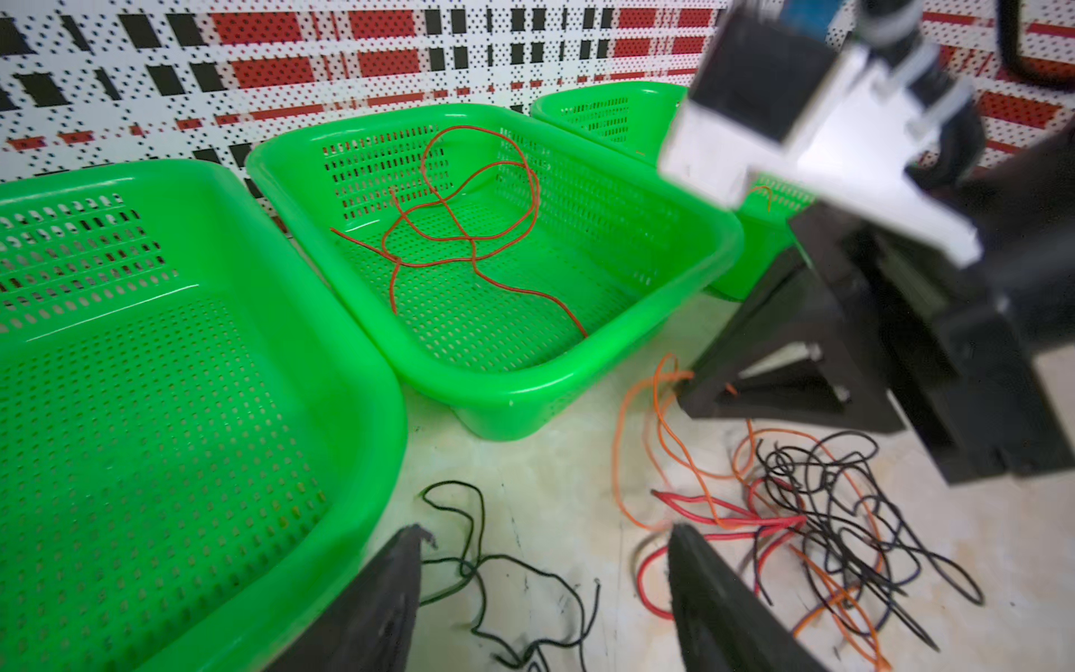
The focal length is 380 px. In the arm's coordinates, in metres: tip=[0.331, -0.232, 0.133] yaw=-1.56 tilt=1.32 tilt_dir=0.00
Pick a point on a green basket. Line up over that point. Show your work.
Green basket: pixel (203, 423)
Going straight down, the gripper lands at: (533, 665)
Error right in the picture: about -0.219 m
Error up in the picture: about 0.115 m
Picture right, in the arm's axes = (cos(yaw), sin(yaw)) = (cos(-1.56), sin(-1.56)) = (0.011, -1.000)
Picture up, in the arm's axes = (-sin(yaw), cos(yaw)) = (1.000, 0.011)
Move = error right * picture right + error up * picture up = -0.219 * (0.011, -1.000) + 0.115 * (1.000, 0.011) = (0.113, 0.220) m
Goal = tip + move = (0.331, -0.232) + (0.113, 0.220) = (0.444, -0.012) m
Length of the move = sqrt(0.113^2 + 0.220^2) = 0.247 m
Lined up to begin with (within 0.02 m)? 0.247 >= 0.02, so no
